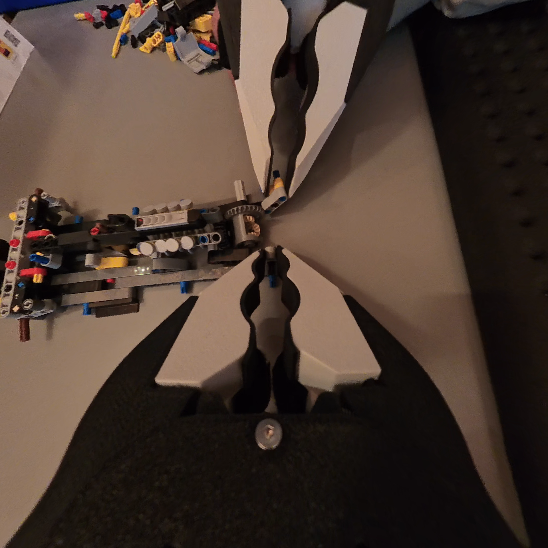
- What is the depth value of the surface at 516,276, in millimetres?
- Roughly 131 millimetres.
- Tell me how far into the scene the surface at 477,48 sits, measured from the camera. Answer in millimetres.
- About 184 millimetres.
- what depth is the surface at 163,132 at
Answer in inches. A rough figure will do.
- Around 9 inches.
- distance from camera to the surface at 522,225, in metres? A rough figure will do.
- The camera is 0.14 metres from the surface at 522,225.
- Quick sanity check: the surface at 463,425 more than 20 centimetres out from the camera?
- No
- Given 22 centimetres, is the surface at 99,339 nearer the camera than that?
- Yes
